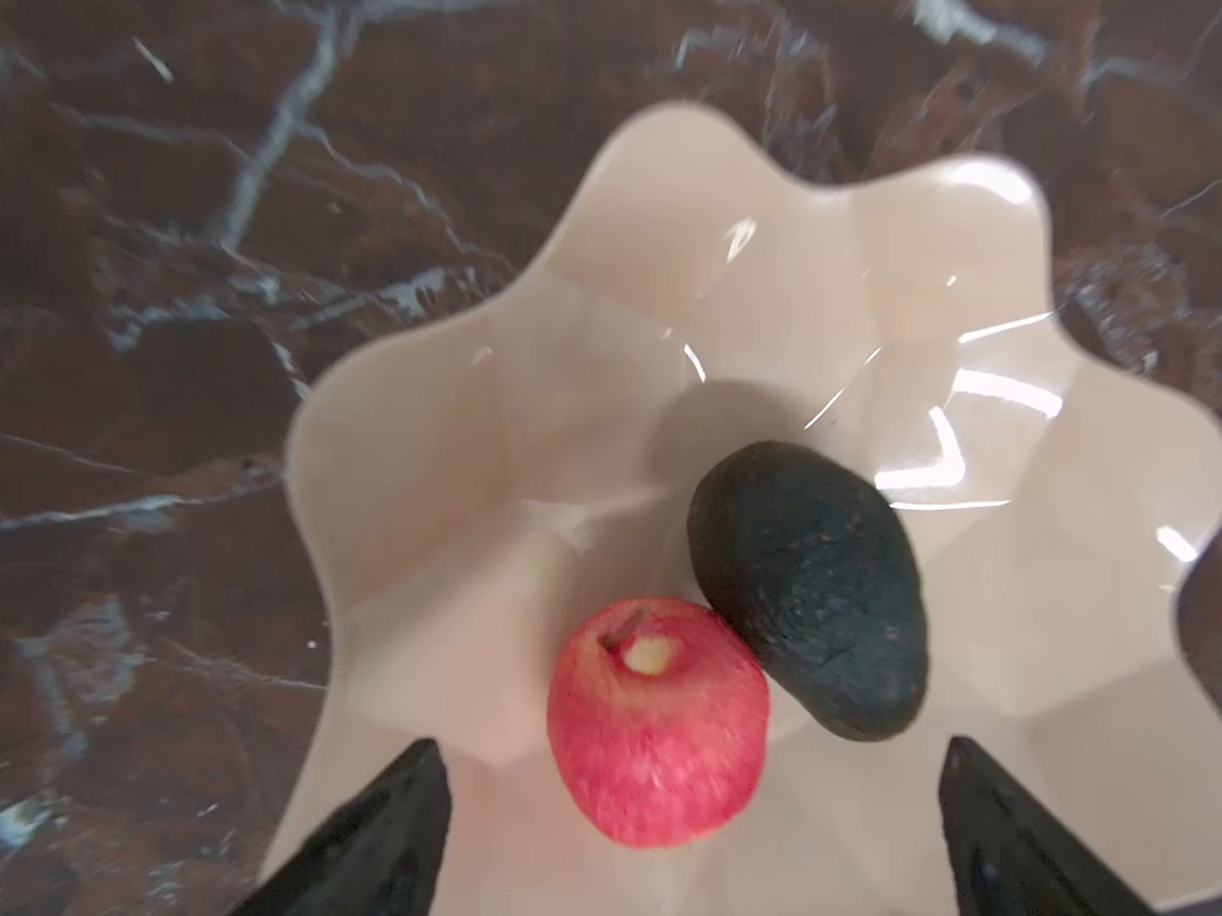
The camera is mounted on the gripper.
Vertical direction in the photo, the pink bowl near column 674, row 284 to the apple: down.
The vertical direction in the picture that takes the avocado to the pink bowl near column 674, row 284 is up.
